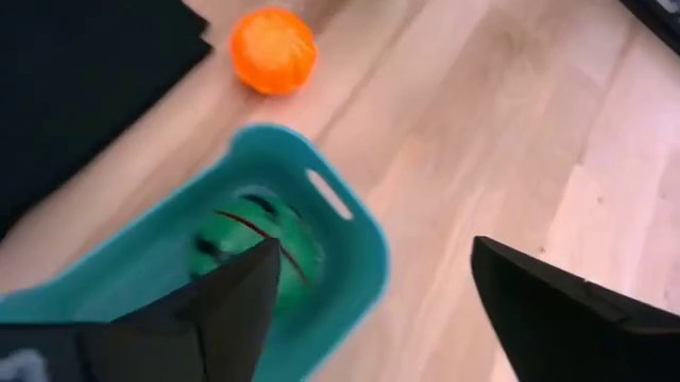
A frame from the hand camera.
Pixel (x=238, y=304) and the green striped ball seen at (x=242, y=235) differ in depth, and the closer of them is pixel (x=238, y=304).
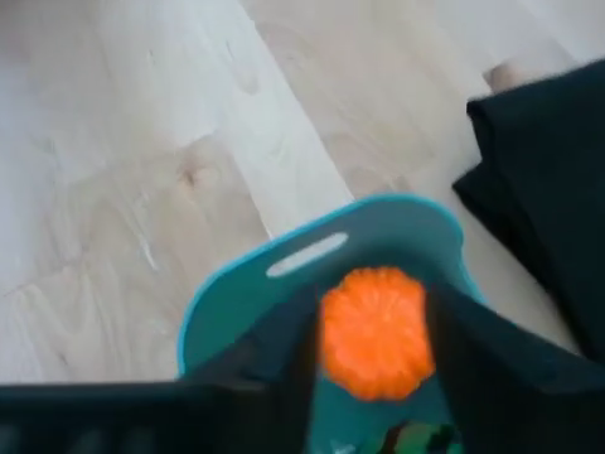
Pixel (x=324, y=207) and the orange ball seen at (x=376, y=331) differ in depth, and the closer of them is the orange ball seen at (x=376, y=331).
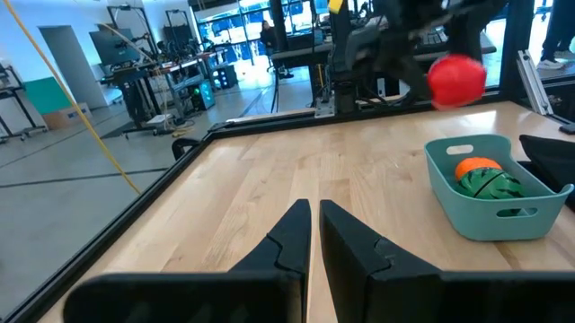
Pixel (x=437, y=308) and the dark green striped ball seen at (x=490, y=183) differ in depth, and the closer of them is pixel (x=437, y=308).
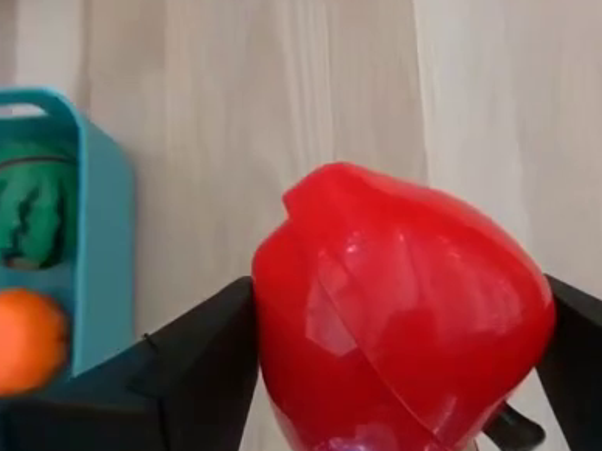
Pixel (x=298, y=422) and pixel (x=562, y=240) differ in depth, and the closer of them is pixel (x=298, y=422).
